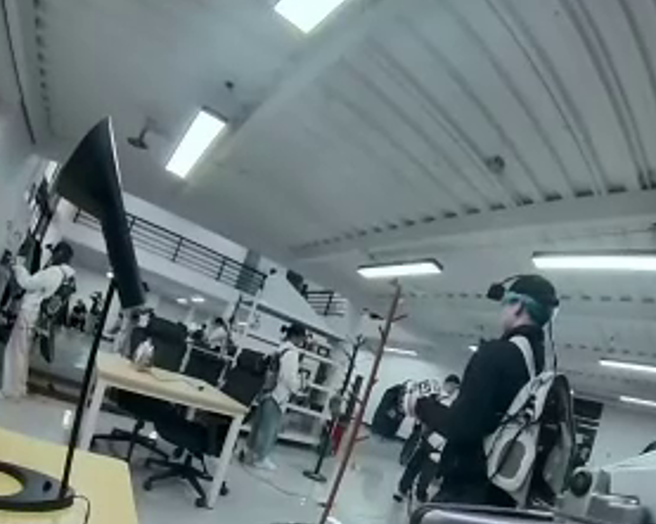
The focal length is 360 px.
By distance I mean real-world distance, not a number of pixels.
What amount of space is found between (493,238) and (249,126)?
7.396 ft

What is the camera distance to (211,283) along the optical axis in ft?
17.341

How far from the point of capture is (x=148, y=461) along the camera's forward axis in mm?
2223

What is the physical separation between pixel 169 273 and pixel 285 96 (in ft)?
12.019

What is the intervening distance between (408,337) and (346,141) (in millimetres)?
3684

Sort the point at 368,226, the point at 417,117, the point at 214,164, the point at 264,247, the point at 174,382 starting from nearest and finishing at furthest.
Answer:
the point at 174,382 → the point at 417,117 → the point at 214,164 → the point at 368,226 → the point at 264,247

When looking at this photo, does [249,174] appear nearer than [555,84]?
No

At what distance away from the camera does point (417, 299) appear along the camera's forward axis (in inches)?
212.75

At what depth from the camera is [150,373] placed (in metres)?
2.155

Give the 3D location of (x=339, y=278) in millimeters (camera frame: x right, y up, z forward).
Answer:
(167, -227, 5052)

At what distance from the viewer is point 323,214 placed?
4190mm

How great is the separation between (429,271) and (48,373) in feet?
14.203

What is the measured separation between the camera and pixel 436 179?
299.9 cm

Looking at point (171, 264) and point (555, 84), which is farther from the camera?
point (171, 264)

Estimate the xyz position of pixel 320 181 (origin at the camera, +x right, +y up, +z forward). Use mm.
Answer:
(-64, 789, 3568)

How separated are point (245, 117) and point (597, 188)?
2.595 meters

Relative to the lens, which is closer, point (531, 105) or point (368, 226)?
point (531, 105)

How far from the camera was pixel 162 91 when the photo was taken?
2.768 metres

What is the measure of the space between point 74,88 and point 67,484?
12.119 feet

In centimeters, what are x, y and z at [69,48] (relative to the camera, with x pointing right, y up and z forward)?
(-195.0, 182.1, 236.6)

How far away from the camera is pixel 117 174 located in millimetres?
535

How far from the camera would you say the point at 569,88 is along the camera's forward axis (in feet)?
5.945

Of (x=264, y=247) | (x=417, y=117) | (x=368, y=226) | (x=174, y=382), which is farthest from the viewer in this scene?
(x=264, y=247)
